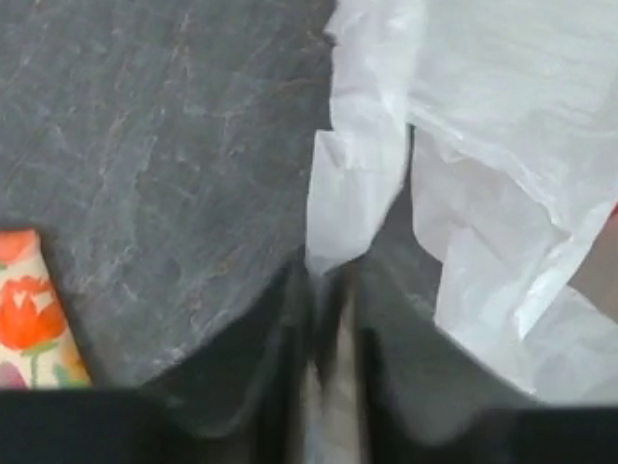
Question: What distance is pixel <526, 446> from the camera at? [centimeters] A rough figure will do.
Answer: about 3 centimeters

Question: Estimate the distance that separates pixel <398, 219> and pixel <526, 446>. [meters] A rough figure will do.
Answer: about 0.33 meters

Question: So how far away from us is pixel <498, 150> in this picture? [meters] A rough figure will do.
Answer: about 0.17 meters

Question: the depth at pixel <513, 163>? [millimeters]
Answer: about 175 millimeters

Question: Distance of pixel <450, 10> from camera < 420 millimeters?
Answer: yes

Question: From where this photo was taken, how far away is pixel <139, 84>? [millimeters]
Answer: about 395 millimeters

